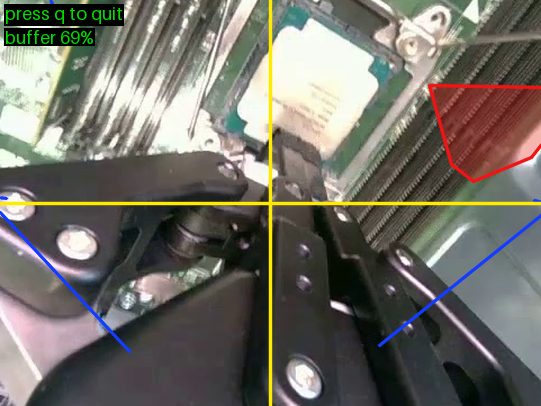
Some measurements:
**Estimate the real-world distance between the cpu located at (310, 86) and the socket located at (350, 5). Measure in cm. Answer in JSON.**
{"value_cm": 3.2}

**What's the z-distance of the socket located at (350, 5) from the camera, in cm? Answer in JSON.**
{"value_cm": 15.8}

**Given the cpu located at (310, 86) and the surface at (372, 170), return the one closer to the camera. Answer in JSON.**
{"value": "cpu located at (310, 86)"}

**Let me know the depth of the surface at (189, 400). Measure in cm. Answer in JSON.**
{"value_cm": 6.2}

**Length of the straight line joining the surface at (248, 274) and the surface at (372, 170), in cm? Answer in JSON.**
{"value_cm": 11.8}

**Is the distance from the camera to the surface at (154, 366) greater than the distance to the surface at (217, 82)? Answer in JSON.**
{"value": false}

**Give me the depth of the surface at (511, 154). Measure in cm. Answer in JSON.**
{"value_cm": 19.3}

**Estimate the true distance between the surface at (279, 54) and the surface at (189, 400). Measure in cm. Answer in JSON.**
{"value_cm": 12.9}

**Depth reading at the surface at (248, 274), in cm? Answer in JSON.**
{"value_cm": 9.1}

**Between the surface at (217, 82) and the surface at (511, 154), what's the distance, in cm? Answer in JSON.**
{"value_cm": 12.9}

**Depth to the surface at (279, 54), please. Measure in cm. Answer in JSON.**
{"value_cm": 16.1}

